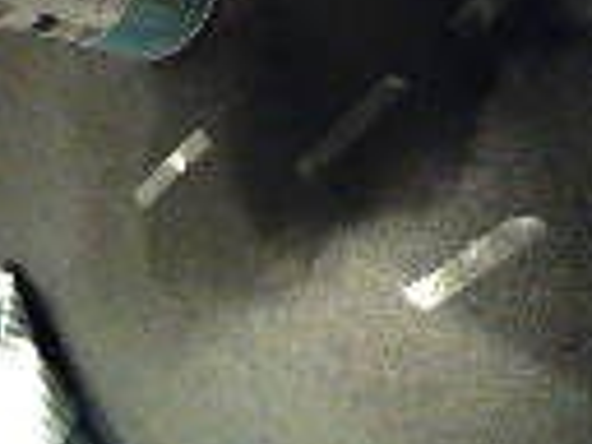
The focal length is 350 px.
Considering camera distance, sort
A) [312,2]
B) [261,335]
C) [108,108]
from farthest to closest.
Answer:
[108,108], [261,335], [312,2]

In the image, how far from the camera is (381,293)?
12.6cm

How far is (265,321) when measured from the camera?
0.15 m

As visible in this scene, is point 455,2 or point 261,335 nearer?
point 455,2

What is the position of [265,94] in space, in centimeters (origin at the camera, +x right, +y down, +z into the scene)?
(-1.3, -4.8, 13.1)

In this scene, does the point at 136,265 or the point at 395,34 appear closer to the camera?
the point at 395,34

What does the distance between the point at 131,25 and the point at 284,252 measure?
10.6 centimetres

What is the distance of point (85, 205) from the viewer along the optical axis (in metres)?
0.19

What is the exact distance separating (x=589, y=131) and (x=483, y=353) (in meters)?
0.08

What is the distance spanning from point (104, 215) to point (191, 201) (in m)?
0.06

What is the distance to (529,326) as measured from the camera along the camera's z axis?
0.11 m

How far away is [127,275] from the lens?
0.586ft

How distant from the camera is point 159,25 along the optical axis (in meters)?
0.12

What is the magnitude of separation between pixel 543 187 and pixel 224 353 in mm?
142

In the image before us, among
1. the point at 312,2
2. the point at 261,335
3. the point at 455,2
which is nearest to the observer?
the point at 455,2

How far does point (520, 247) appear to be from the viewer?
0.10 meters

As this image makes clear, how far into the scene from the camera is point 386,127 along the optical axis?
0.374ft

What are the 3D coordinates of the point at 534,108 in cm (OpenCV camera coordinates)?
(7.7, -3.1, 9.3)

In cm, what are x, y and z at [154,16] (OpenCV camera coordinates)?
(-5.9, -7.3, 11.8)

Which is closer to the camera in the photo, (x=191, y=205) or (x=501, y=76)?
(x=501, y=76)

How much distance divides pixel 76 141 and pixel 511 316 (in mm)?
221

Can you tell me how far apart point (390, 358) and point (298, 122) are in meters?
0.09

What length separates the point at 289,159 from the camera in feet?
0.43
